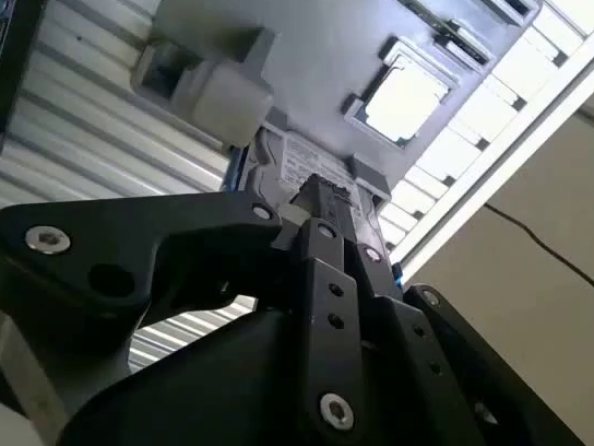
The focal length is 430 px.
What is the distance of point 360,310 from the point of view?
0.104m

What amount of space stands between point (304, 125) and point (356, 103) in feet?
0.144

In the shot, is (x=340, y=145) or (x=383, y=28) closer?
(x=383, y=28)

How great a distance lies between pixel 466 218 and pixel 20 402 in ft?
1.212

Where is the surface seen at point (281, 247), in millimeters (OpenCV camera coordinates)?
(-4, 6, 107)

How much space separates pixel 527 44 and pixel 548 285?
1.426 meters

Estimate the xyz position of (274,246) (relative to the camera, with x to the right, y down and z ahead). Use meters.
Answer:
(-0.005, 0.006, 0.106)

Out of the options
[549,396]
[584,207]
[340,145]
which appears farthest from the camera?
[549,396]

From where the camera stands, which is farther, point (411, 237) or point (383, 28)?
point (411, 237)

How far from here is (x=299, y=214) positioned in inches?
5.08

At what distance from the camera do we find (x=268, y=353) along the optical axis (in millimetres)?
76

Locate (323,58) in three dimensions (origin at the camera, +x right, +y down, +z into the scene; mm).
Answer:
(19, -116, 303)

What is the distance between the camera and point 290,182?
9.85 inches

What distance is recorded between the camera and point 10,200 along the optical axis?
37.7 cm

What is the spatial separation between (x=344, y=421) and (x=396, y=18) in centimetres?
28.8

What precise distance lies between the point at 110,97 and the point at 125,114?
1.5 centimetres

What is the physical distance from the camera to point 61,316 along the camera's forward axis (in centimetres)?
6.4

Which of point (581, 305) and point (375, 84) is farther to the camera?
point (581, 305)

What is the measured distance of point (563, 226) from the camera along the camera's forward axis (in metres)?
1.343

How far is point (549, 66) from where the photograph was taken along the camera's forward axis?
31.1 centimetres

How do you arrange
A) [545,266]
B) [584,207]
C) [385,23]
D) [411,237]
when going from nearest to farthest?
[385,23] < [411,237] < [584,207] < [545,266]

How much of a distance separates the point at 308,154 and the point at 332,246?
20.0cm

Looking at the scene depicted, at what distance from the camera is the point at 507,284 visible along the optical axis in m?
1.482
